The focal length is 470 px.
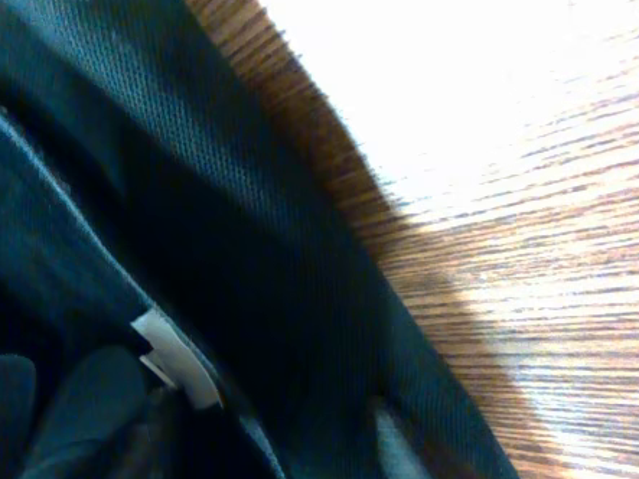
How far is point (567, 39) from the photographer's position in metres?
0.062

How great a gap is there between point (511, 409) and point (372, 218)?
50 millimetres

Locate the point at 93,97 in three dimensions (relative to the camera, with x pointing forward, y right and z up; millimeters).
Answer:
(85, -43, 27)

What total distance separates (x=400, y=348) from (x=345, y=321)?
13 millimetres

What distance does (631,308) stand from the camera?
77mm

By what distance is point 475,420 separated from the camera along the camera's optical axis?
104mm

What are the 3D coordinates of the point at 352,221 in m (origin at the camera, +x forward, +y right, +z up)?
(0.096, 0.006, 0.004)

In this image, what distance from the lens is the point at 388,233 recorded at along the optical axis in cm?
9.3

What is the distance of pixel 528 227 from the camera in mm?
78

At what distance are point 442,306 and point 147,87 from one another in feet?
0.229

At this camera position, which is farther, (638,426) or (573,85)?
(638,426)

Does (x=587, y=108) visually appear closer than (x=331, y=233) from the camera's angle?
Yes

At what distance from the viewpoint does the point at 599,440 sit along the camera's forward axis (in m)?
0.094

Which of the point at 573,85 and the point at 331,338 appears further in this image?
the point at 331,338

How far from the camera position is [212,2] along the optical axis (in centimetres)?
8.4

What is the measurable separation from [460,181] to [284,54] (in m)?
0.038

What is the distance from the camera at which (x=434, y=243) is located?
0.089 meters

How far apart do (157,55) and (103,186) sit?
0.029 m

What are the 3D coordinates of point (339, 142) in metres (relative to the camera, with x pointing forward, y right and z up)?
(0.087, 0.004, 0.018)

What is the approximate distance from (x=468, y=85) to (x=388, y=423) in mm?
54

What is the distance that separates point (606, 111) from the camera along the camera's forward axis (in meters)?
0.064
